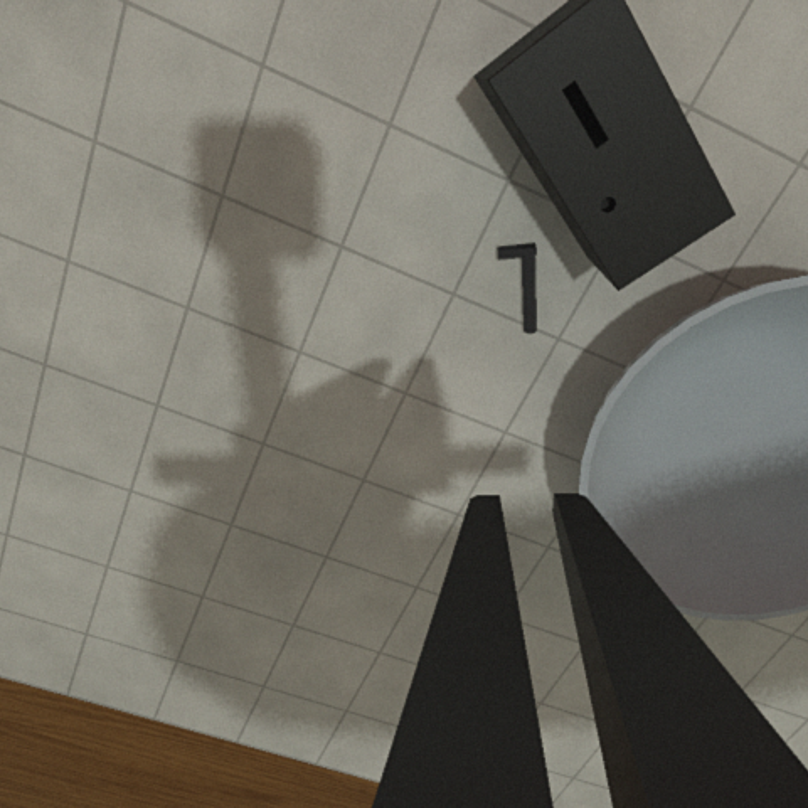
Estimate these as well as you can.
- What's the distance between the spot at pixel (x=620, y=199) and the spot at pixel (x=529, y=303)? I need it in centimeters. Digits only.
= 5.8
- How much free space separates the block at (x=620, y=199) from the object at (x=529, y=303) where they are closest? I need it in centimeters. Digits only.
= 1.2
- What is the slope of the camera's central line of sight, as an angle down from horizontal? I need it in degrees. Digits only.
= 63
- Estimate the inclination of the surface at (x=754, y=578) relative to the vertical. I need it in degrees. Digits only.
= 30
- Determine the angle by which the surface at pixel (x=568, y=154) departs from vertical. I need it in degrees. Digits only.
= 90
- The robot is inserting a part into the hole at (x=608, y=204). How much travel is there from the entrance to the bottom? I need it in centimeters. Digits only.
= 0.5
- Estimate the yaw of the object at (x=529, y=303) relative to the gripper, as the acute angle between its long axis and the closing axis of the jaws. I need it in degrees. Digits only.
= 87
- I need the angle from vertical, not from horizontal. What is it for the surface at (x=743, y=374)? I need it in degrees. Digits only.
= 90
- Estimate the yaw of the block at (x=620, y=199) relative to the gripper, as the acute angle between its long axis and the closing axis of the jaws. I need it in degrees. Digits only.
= 56
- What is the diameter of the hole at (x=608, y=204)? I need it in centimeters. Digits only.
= 0.4
